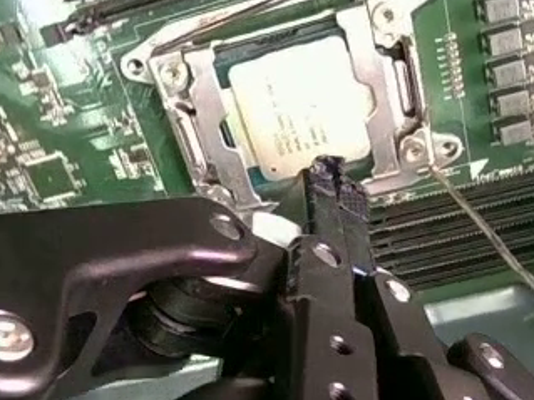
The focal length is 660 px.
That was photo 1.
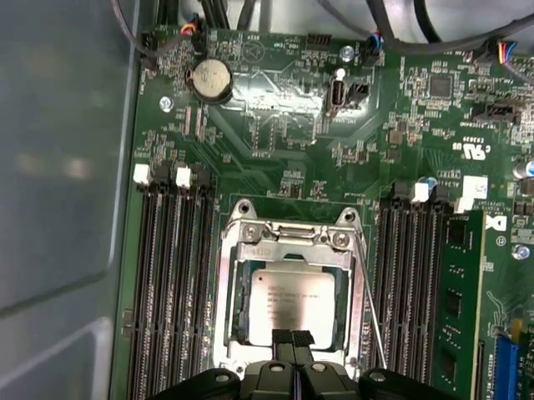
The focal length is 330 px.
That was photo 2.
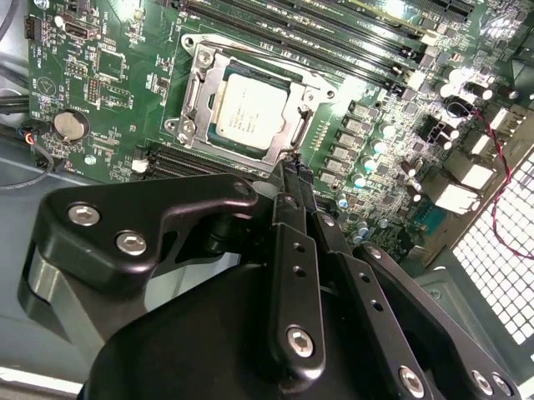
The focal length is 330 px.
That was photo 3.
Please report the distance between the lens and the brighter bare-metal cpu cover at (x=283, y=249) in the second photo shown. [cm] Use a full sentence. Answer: The z-distance from the camera to the brighter bare-metal cpu cover at (x=283, y=249) in the second photo shown is 16.8 cm.
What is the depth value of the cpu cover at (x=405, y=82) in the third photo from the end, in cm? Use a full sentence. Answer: The cpu cover at (x=405, y=82) in the third photo from the end lies at roughly 21.6 cm from the camera.
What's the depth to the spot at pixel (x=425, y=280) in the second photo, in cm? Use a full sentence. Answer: The spot at pixel (x=425, y=280) in the second photo is at a depth of 17.0 cm.
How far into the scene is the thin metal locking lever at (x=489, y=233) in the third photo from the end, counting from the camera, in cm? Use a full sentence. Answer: The distance between the camera and the thin metal locking lever at (x=489, y=233) in the third photo from the end comes out to 23.9 cm.
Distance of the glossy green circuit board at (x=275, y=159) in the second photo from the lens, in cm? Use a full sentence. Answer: The distance between the lens and the glossy green circuit board at (x=275, y=159) in the second photo is 17.6 cm.
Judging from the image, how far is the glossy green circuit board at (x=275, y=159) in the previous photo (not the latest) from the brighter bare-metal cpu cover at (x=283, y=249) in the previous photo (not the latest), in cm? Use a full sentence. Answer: As the crow flies, the glossy green circuit board at (x=275, y=159) in the previous photo (not the latest) to the brighter bare-metal cpu cover at (x=283, y=249) in the previous photo (not the latest) is 4.8 cm.
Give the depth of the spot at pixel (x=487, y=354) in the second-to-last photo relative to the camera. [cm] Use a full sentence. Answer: The distance between the lens and the spot at pixel (x=487, y=354) in the second-to-last photo is 17.3 cm.
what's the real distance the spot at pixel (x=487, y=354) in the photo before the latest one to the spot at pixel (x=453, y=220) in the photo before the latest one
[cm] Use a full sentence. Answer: distance from the spot at pixel (x=487, y=354) in the photo before the latest one to the spot at pixel (x=453, y=220) in the photo before the latest one is roughly 7.7 cm
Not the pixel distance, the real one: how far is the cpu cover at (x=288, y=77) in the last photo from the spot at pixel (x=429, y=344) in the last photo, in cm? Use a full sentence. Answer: As the crow flies, the cpu cover at (x=288, y=77) in the last photo to the spot at pixel (x=429, y=344) in the last photo is 16.8 cm.
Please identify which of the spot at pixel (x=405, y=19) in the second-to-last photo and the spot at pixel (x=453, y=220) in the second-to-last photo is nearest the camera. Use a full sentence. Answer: From the camera's viewpoint, the closer of the spot at pixel (x=405, y=19) in the second-to-last photo and the spot at pixel (x=453, y=220) in the second-to-last photo is the spot at pixel (x=453, y=220) in the second-to-last photo.
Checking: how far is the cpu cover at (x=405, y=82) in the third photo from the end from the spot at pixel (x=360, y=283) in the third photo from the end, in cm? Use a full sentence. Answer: The segment joining the cpu cover at (x=405, y=82) in the third photo from the end and the spot at pixel (x=360, y=283) in the third photo from the end has a length of 10.6 cm.
